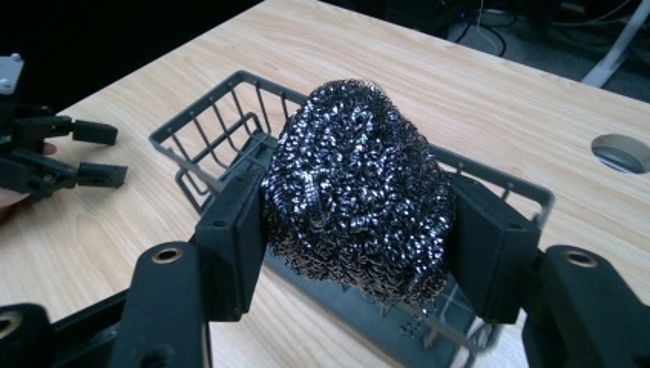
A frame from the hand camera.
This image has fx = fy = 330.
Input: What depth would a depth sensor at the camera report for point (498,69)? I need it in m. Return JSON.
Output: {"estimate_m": 0.395}
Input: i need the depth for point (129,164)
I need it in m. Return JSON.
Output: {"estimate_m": 0.361}
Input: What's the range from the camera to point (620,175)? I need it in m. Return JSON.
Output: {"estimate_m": 0.287}
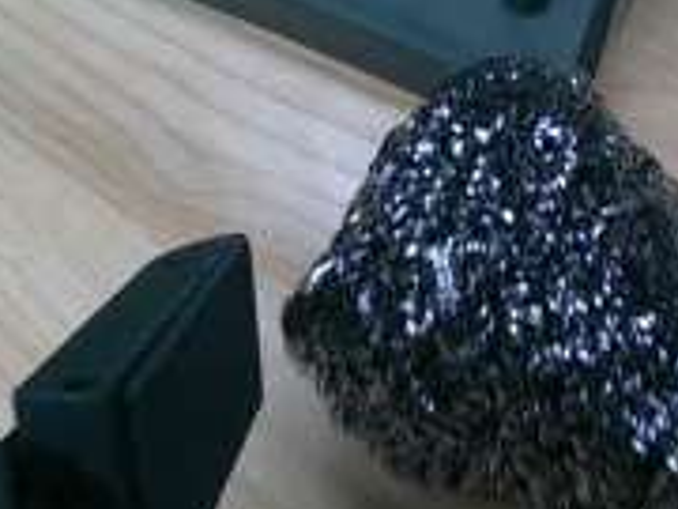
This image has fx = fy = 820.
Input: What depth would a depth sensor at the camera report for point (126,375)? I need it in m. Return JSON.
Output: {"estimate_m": 0.068}
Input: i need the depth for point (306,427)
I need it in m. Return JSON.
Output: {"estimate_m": 0.135}
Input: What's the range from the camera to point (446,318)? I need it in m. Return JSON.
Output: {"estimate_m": 0.090}
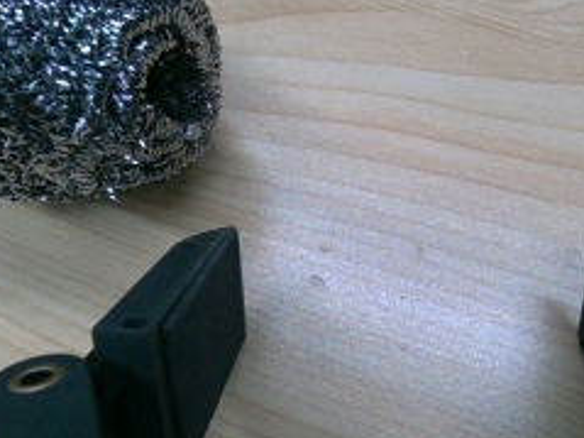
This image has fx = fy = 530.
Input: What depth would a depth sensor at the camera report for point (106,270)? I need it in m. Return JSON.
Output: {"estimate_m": 0.119}
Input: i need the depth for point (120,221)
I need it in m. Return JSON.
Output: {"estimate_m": 0.125}
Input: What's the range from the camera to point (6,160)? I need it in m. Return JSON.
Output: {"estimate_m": 0.098}
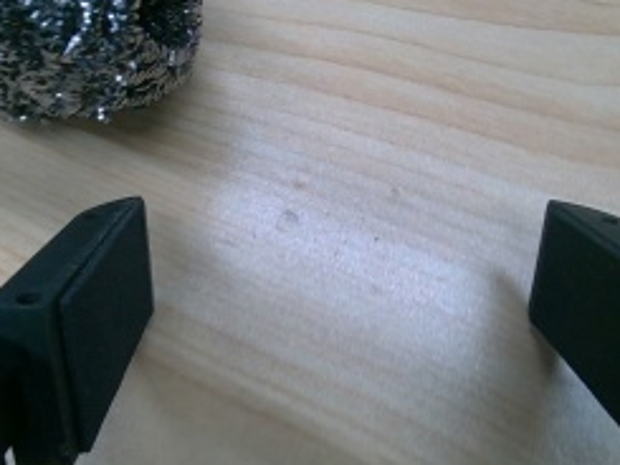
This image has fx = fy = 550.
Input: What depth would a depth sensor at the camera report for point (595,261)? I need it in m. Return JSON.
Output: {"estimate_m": 0.078}
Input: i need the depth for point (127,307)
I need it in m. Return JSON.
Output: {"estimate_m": 0.081}
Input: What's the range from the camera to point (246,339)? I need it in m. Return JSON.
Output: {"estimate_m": 0.103}
